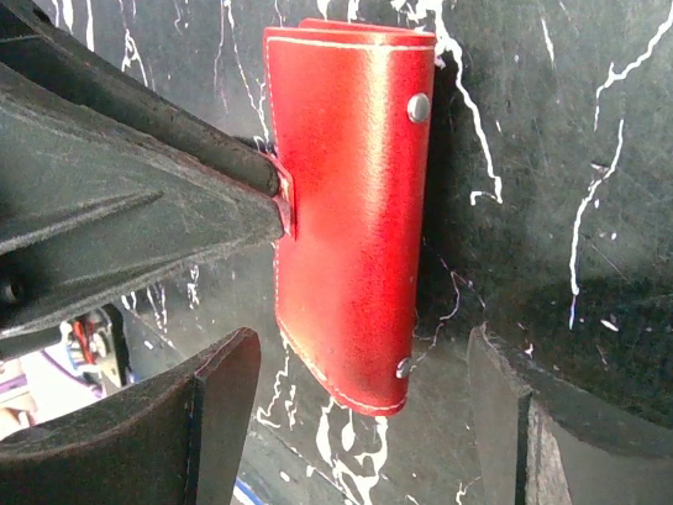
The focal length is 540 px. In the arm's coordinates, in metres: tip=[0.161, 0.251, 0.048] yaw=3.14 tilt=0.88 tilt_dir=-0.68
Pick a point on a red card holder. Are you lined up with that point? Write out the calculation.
Red card holder: at (350, 69)
Going straight down, the gripper lands at: (369, 334)
Error right in the picture ≈ -0.001 m
Error up in the picture ≈ 0.070 m
Picture right, in the arm's axes = (cos(yaw), sin(yaw)) = (cos(3.14), sin(3.14)) = (-1.000, 0.002)
Picture up, in the arm's axes = (-sin(yaw), cos(yaw)) = (-0.002, -1.000)
Move = error right × picture right + error up × picture up = -0.001 × (-1.000, 0.002) + 0.070 × (-0.002, -1.000) = (0.001, -0.070) m
New position = tip + move = (0.161, 0.251) + (0.001, -0.070) = (0.162, 0.181) m
Length of the move = √(0.001² + (-0.070)²) = 0.070 m
Lined up (within 0.02 m)? 0.070 ≥ 0.02, so no
